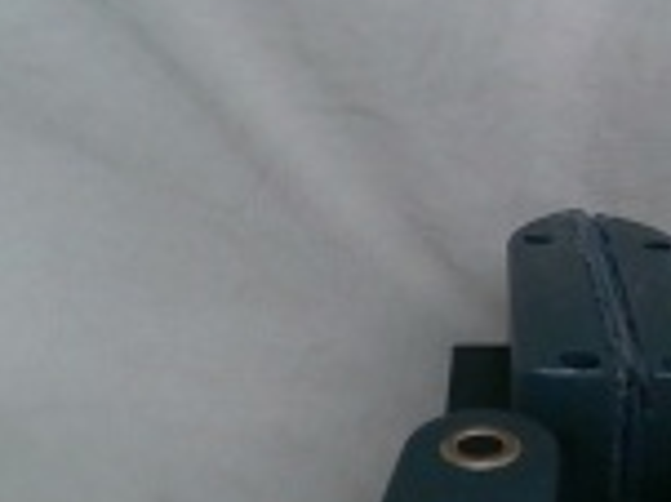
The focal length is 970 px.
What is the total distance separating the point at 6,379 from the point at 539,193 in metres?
0.057

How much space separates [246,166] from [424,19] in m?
0.028

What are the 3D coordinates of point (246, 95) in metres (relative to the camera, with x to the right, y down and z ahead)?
(-0.009, -0.017, 0.108)

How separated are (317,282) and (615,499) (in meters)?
0.040

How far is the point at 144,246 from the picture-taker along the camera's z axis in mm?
104

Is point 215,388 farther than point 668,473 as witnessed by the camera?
Yes

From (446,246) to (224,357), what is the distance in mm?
25

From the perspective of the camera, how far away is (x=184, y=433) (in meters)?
0.097

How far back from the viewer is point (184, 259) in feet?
0.339

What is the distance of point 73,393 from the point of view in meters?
0.099

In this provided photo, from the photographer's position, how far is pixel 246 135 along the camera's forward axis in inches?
4.19

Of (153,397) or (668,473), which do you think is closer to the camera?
(668,473)

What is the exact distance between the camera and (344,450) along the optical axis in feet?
0.315

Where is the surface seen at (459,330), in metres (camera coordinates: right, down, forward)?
(0.013, 0.008, 0.099)

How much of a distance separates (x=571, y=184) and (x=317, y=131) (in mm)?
28

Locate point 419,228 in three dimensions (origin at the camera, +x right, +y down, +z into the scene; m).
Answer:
(0.009, -0.002, 0.103)

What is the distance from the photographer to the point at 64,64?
111 millimetres

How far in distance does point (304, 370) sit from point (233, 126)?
0.028m

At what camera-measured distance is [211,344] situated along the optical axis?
0.329 ft

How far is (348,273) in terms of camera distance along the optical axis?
0.102 meters
